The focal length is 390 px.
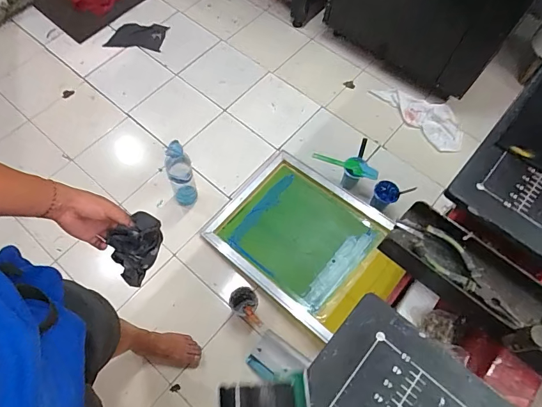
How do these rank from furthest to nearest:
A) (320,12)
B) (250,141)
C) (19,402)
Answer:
1. (320,12)
2. (250,141)
3. (19,402)

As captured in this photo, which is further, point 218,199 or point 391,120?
point 391,120

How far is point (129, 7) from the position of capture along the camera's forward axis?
88.31 inches

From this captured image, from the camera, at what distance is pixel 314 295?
4.413ft

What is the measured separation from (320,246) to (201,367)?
59.4 cm

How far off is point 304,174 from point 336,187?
138 mm

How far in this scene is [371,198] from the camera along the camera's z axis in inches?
61.11

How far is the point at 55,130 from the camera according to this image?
179.9cm

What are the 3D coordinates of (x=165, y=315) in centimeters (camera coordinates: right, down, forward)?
(-37.3, 39.5, 134.4)

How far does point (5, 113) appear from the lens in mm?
1829

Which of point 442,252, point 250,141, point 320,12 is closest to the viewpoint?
point 442,252

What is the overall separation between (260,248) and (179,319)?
38.5 centimetres

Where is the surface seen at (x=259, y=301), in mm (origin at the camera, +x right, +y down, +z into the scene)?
(-43, 342, 1345)

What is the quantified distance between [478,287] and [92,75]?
204.1 centimetres

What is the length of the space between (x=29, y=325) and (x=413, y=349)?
0.435 m

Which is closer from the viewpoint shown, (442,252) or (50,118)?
(442,252)

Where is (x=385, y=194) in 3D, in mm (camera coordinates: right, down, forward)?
(438, -33, 1520)

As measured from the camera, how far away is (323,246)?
4.757 ft

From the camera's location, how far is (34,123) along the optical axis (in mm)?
1786

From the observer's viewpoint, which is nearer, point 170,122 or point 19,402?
point 19,402

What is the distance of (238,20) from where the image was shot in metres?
2.129

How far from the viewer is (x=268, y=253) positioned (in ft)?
4.733

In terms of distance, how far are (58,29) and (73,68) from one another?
373 mm
